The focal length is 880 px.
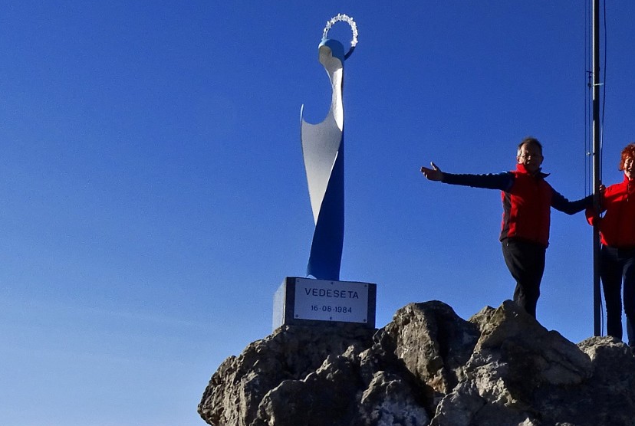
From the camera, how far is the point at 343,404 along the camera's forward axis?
772 centimetres

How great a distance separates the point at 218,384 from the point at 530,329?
4.39 metres

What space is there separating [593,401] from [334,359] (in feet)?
8.81

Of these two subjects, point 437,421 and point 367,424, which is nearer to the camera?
point 437,421

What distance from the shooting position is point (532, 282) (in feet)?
27.4

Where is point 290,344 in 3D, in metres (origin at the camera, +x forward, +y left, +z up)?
(9.67, 0.30, -1.46)

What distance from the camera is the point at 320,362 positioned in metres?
9.63

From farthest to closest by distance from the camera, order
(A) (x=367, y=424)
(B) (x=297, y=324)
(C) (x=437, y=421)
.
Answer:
(B) (x=297, y=324) → (A) (x=367, y=424) → (C) (x=437, y=421)

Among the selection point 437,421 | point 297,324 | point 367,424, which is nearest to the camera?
point 437,421

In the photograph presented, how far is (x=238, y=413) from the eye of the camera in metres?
8.65

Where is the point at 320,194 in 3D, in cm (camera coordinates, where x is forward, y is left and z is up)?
(1478, -5, 29)

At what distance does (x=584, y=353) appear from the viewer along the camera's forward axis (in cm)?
675

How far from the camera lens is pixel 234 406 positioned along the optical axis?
8904 millimetres

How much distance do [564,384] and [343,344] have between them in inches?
158

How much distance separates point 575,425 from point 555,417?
16cm

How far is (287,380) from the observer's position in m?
8.10

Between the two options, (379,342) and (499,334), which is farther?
(379,342)

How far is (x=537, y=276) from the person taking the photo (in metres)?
8.38

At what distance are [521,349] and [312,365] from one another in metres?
3.52

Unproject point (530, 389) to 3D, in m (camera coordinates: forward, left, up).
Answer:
(6.27, -1.54, -1.28)

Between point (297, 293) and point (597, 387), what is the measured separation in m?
5.38

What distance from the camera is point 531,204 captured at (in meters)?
8.33
